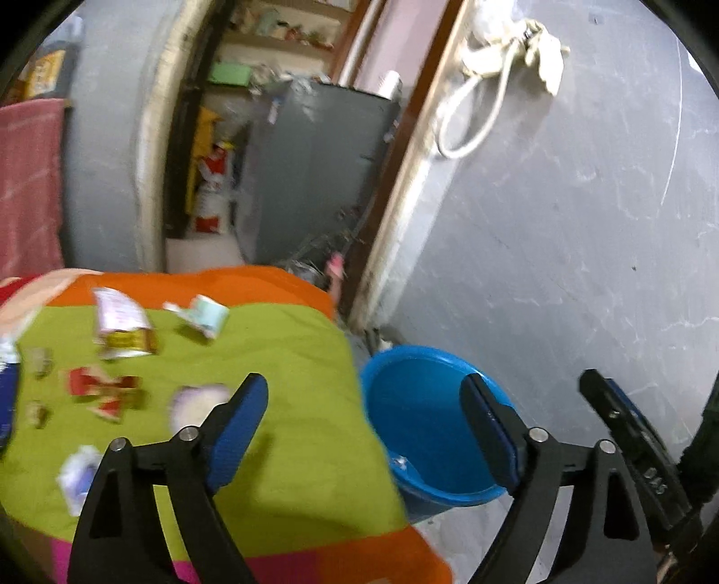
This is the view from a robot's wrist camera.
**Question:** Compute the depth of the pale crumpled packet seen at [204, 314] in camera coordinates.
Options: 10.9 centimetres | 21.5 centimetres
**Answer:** 21.5 centimetres

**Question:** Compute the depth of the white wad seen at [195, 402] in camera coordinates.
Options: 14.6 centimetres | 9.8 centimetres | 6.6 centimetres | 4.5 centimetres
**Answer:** 14.6 centimetres

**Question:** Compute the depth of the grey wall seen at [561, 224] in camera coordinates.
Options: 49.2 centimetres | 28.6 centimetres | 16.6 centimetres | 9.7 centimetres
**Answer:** 49.2 centimetres

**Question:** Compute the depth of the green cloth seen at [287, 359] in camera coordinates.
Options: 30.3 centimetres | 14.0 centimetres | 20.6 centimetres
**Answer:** 20.6 centimetres

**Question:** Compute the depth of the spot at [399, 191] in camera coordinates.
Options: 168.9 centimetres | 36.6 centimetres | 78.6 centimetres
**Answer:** 78.6 centimetres

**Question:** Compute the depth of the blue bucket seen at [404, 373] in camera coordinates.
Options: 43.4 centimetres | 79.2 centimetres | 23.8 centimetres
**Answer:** 43.4 centimetres

